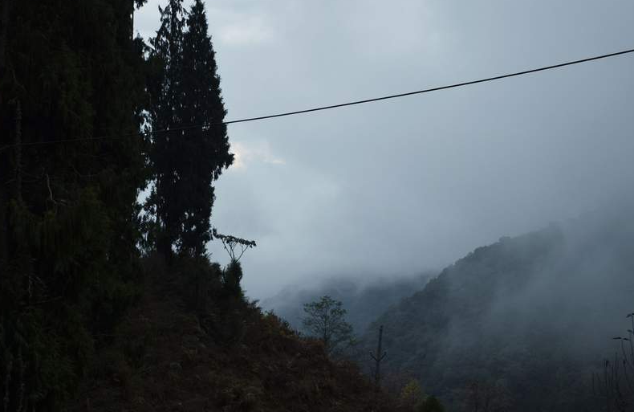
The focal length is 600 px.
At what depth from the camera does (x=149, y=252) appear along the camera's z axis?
1050 inches

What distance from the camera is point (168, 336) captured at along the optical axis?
857 inches

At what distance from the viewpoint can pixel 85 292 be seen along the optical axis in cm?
1079

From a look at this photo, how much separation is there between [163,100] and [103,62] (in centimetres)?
1366

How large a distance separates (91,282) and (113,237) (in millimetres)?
3934

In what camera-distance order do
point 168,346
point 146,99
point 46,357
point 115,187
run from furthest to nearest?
point 168,346 > point 146,99 > point 115,187 > point 46,357

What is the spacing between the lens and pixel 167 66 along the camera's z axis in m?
26.7

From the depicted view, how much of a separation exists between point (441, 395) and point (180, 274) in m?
59.1

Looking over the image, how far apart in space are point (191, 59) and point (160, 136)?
3.88m

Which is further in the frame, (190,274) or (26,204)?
(190,274)

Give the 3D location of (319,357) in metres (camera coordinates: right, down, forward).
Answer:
(0.11, 6.13, 24.72)

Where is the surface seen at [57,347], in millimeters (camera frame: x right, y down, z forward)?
(-4380, 2372, 10318)

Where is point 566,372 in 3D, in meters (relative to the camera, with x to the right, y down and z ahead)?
(31.70, 21.09, 77.29)

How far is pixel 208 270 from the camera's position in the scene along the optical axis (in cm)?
2527

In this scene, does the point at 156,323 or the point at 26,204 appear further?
the point at 156,323

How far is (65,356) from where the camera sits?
34.4 feet

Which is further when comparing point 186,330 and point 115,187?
point 186,330

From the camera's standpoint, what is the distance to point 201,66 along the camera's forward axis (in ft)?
87.4

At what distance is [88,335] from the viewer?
37.9ft

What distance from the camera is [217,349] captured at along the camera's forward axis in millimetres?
22999

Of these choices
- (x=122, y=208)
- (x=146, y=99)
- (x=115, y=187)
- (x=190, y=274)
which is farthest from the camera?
(x=190, y=274)

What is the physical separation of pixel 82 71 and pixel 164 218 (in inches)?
554

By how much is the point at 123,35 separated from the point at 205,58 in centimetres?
1047
